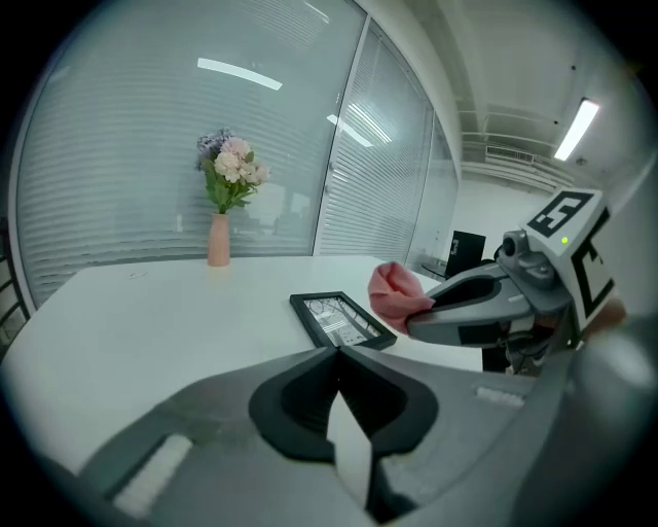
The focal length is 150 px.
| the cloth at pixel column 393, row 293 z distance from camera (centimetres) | 13.0 |
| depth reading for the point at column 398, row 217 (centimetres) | 104.2 |
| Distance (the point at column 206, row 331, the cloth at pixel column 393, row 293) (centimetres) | 21.9 |
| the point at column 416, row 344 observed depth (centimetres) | 21.4 |
